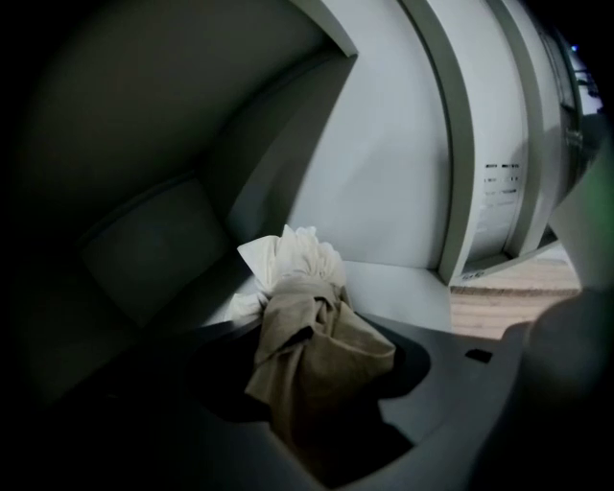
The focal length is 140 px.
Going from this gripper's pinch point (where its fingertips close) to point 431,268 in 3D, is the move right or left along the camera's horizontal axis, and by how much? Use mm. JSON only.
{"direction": "right", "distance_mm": 123}

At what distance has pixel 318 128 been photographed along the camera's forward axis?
0.362 ft

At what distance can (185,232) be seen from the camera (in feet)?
0.748

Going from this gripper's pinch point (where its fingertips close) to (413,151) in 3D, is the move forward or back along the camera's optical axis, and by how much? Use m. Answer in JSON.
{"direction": "back", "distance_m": 0.024}

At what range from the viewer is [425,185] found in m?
0.096

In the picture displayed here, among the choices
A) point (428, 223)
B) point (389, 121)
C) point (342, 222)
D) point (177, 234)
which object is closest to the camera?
point (389, 121)

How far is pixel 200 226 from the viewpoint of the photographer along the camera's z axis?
253mm

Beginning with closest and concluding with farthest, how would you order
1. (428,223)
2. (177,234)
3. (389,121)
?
(389,121)
(428,223)
(177,234)

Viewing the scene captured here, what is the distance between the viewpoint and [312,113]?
104mm

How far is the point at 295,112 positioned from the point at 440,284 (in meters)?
0.217

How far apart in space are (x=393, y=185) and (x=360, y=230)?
5.7 centimetres

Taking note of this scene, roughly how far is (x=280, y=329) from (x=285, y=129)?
0.176 metres

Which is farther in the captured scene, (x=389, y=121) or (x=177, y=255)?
(x=177, y=255)

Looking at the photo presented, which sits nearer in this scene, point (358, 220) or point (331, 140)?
point (331, 140)

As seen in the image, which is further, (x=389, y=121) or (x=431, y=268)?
(x=431, y=268)

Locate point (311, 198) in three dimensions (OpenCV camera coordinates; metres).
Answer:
(0.004, -0.054, 0.157)

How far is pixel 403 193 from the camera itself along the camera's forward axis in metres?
0.109

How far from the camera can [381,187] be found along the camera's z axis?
11.6 centimetres

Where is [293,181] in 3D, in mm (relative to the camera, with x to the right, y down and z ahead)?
(-16, -74, 156)

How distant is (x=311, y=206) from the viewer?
0.536ft

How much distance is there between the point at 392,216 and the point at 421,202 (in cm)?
2.9

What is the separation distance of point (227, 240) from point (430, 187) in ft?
1.147

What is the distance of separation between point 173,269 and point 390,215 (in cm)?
34.8

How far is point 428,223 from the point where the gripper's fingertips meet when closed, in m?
0.127

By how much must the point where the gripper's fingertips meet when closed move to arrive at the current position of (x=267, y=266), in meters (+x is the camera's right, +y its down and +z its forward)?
(-0.041, -0.037, 0.007)

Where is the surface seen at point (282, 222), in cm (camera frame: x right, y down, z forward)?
(-3.5, -3.4, 19.9)

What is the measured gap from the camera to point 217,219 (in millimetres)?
280
